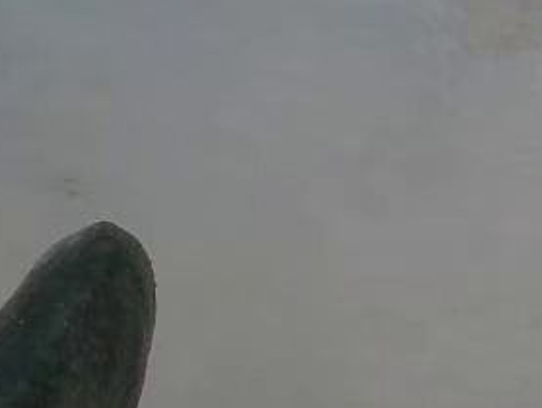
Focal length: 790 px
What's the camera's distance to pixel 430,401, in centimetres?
48.1
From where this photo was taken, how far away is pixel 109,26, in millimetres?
446
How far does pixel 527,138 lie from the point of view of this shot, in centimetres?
39.8
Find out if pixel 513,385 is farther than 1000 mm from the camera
No.
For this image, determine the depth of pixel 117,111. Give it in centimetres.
46.6
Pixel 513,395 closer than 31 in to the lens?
Yes.
